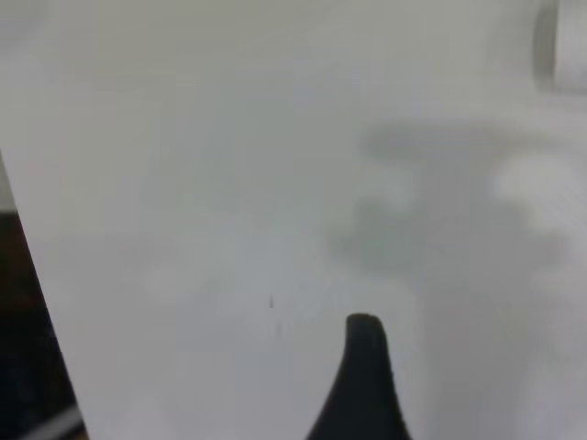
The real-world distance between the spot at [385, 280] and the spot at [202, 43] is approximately 0.245 meters.
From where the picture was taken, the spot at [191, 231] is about 0.484 meters away.
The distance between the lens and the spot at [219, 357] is 0.487 meters.
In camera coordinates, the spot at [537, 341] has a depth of 0.407 meters.
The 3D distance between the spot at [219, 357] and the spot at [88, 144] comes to 0.223 meters.
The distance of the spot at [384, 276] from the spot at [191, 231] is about 0.170 meters.
